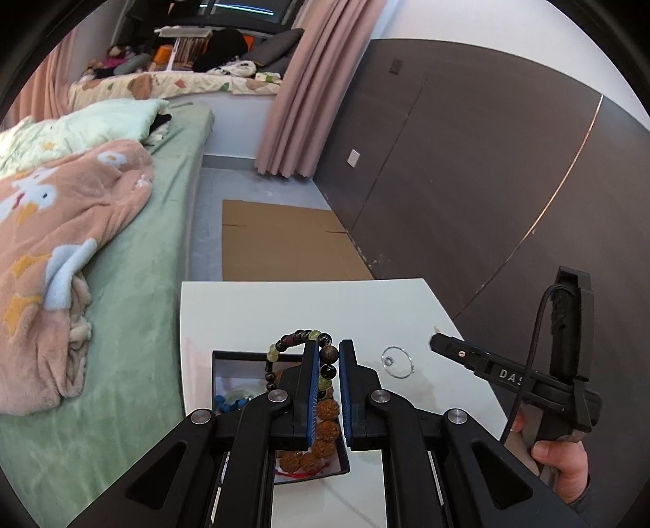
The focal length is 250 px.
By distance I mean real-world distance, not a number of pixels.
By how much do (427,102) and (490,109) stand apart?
0.319 metres

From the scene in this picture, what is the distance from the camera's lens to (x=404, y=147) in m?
0.960

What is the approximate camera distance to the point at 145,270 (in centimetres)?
28.1

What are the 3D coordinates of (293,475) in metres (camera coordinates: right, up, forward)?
(-0.029, -0.162, 0.162)

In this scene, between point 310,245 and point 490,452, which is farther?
point 310,245

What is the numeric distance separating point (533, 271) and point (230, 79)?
68.48 inches

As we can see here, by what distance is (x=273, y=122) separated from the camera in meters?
1.232

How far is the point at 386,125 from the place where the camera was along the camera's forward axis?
1041mm

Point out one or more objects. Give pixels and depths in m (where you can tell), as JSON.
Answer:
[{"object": "box", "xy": [260, 358], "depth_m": 0.211}, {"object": "bead bracelet", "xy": [329, 354]}]

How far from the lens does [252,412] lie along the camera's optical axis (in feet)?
0.223

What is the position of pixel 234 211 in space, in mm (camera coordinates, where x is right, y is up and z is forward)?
(-480, 366, 1193)

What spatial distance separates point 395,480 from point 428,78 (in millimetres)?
1258

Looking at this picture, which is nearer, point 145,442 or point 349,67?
point 145,442

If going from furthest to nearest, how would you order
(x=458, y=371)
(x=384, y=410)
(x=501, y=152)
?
(x=501, y=152) → (x=458, y=371) → (x=384, y=410)

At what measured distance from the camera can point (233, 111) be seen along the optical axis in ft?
3.972

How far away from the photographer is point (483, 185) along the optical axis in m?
0.656

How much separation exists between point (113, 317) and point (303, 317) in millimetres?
251

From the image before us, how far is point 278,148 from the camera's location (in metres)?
1.385
